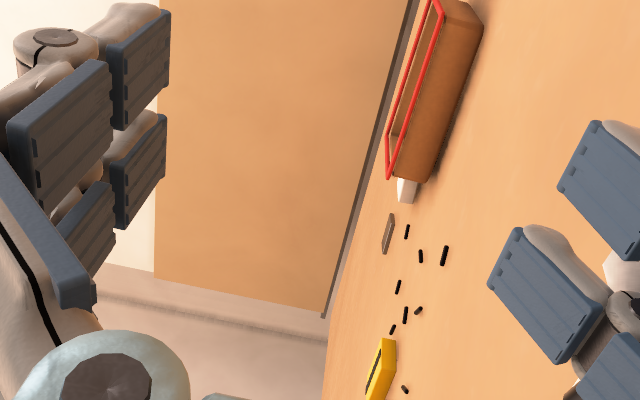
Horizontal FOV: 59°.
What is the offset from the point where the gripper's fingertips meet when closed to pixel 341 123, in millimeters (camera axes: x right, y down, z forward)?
(42, -196, 1404)

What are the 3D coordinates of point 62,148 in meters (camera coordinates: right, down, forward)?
(-0.043, -0.009, 0.095)

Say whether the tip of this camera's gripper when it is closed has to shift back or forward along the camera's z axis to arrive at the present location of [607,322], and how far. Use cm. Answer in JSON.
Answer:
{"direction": "back", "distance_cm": 2.6}

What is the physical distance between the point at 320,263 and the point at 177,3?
89.2 cm

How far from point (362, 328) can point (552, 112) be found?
726mm

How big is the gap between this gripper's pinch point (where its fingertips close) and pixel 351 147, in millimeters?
1451

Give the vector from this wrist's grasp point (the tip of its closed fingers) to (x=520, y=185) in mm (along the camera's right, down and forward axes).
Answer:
(127, 2, 261)

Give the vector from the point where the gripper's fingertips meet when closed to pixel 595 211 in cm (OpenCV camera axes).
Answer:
(4.4, 1.5, -2.1)

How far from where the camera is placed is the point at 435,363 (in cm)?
52.6

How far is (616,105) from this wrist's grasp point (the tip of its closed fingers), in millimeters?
206

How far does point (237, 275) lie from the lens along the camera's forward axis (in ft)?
6.271

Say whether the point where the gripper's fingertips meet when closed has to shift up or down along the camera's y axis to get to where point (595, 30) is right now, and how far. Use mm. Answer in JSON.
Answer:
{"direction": "up", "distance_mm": 89}

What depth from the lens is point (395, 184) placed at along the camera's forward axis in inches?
39.69

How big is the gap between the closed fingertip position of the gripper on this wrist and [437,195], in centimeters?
52.9

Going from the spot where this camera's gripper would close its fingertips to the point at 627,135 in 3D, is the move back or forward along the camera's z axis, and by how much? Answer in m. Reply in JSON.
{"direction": "back", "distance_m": 0.025}

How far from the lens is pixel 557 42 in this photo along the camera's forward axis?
0.395m

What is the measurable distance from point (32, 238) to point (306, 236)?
1.724 metres

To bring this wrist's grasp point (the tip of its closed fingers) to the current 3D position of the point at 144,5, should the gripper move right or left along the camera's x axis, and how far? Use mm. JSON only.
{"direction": "left", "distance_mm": 57}

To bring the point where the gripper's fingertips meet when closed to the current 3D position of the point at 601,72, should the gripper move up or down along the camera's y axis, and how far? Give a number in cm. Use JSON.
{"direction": "up", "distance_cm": 6.0}

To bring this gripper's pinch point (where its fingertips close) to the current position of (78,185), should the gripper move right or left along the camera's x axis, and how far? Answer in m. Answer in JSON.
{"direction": "left", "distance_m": 0.068}
